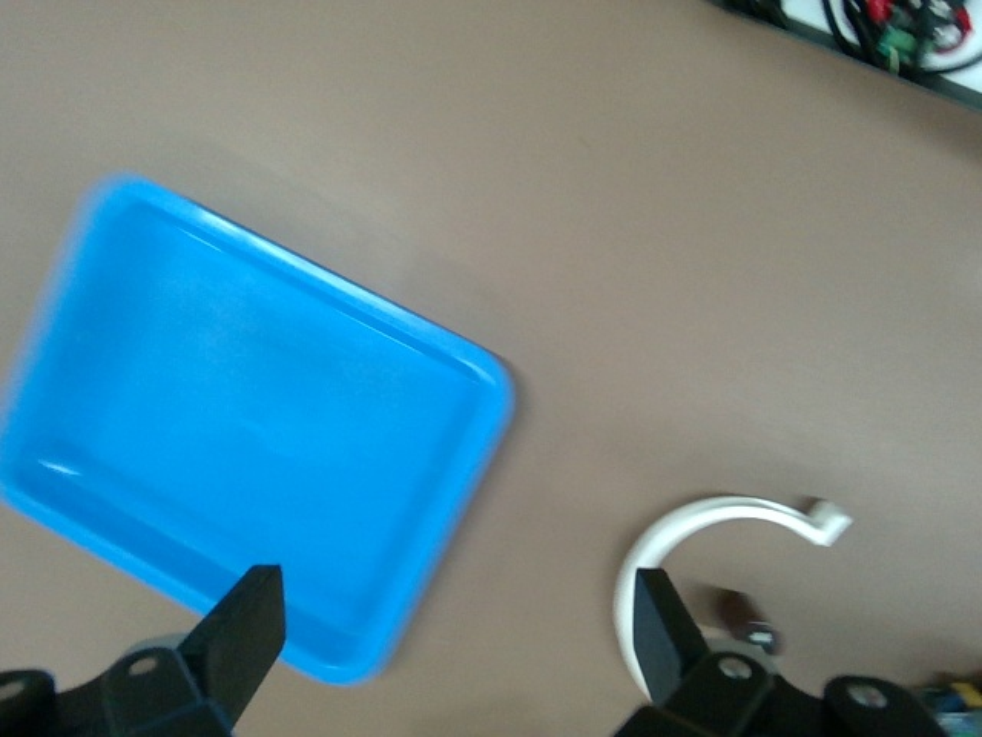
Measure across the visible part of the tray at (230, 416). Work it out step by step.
Actual size ≈ 26.1 cm
Opposite edges: (159, 590), (320, 269)
Size in the image = √((320 − 159)² + (590 − 269)²) = 359 px
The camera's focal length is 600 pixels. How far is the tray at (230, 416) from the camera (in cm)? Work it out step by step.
Distance = focal length × actual size / size in the image = 600 × 26.1 / 359 = 43.6 cm
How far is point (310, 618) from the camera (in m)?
0.45
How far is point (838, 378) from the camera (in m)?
0.40
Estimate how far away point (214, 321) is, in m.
0.44
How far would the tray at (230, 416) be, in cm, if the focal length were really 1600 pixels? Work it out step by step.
Distance = focal length × actual size / size in the image = 1600 × 26.1 / 359 = 116.3 cm
